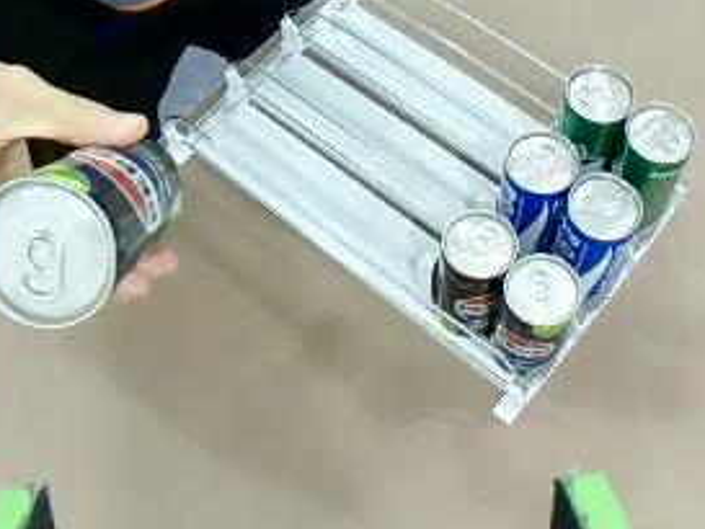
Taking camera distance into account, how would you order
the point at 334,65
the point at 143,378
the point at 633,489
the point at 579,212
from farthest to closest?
the point at 334,65, the point at 143,378, the point at 633,489, the point at 579,212

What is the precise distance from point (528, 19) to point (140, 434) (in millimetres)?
515

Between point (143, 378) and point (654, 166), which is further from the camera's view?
point (143, 378)

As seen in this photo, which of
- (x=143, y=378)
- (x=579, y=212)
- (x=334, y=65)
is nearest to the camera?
(x=579, y=212)

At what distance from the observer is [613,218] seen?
0.61m

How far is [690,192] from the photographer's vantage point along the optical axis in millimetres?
769

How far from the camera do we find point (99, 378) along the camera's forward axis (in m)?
0.72

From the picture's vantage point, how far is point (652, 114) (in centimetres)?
63.7

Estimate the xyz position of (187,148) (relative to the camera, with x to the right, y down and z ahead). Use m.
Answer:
(-0.145, -0.101, 0.801)

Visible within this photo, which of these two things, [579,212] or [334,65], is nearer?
[579,212]

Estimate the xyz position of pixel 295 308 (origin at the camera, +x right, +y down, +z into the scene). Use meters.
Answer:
(-0.045, 0.035, 0.743)

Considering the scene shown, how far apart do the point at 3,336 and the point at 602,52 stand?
1.947ft

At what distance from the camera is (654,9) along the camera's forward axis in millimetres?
851

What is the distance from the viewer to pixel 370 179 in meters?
0.78

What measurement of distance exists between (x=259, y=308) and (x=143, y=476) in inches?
6.42

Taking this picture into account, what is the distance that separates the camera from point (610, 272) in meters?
0.68

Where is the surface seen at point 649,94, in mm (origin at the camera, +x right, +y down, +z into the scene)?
(273, -153, 811)

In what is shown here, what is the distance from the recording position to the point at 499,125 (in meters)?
0.80

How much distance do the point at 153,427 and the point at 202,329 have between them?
8.9 cm

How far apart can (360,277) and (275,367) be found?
3.91 inches

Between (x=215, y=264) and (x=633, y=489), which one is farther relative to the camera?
(x=215, y=264)

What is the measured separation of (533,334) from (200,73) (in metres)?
1.47

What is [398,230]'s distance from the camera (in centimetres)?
75.9
